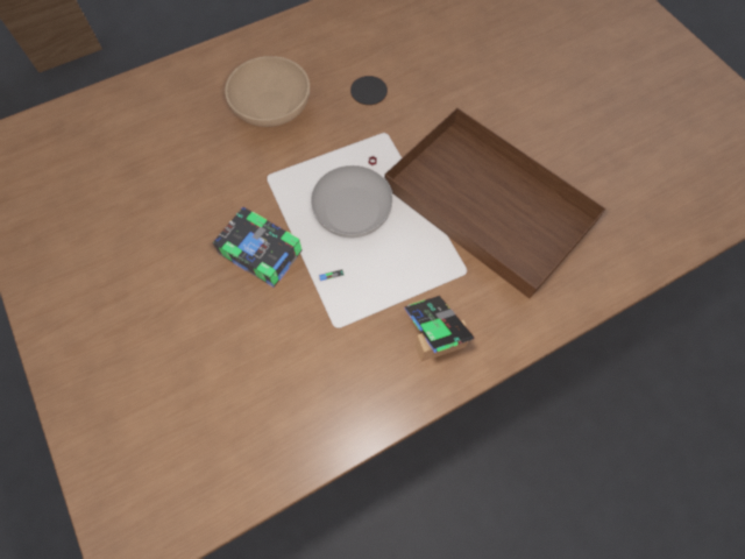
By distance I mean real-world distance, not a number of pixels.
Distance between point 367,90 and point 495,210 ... 42.8 centimetres
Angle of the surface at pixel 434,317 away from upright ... 51°
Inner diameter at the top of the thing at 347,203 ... 16.6 centimetres
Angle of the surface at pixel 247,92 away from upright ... 57°
